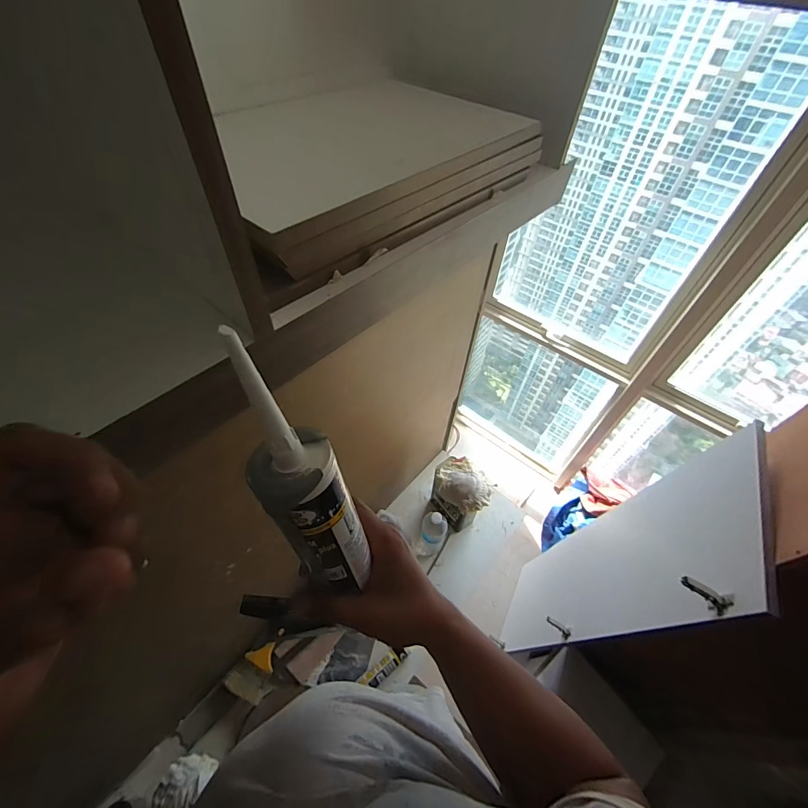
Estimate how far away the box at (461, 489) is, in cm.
125.2
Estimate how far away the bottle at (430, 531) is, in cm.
118.8
